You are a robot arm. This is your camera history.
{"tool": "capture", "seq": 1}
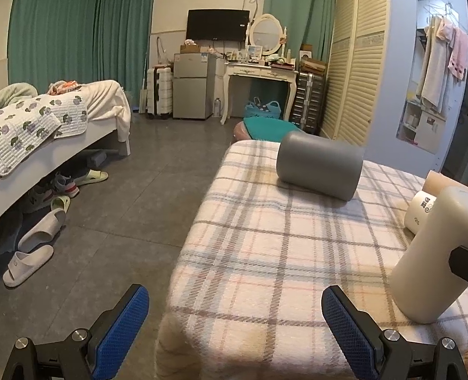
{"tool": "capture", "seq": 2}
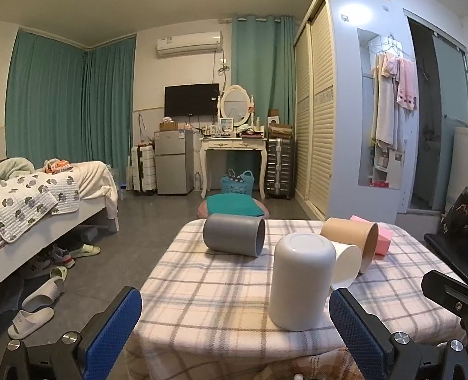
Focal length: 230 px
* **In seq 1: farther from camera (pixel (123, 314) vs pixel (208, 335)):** pixel (208, 335)
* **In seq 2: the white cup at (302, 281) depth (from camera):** 8.3 in
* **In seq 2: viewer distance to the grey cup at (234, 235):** 15.2 in
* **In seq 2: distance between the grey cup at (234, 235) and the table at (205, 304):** 5.5 in
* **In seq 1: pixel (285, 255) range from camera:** 7.4 in
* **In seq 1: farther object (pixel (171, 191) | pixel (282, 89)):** pixel (282, 89)
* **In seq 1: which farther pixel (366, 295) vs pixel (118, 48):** pixel (118, 48)
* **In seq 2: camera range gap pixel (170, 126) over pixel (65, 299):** 72.2 in
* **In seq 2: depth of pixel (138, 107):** 118.4 in
